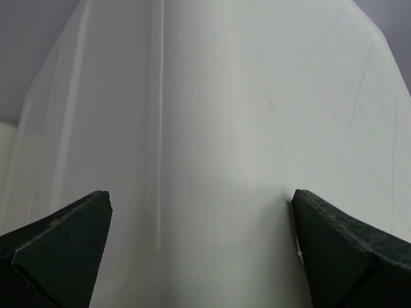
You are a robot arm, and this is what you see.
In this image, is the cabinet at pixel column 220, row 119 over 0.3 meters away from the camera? No.
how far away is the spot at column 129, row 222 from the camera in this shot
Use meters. ~0.15 meters.
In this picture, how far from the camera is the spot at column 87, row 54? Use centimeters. ~28 centimeters.
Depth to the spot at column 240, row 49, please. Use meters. ~0.17 meters.
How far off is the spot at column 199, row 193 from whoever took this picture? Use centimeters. ~13 centimeters.
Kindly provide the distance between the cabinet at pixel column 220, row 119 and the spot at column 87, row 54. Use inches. ~7 inches.
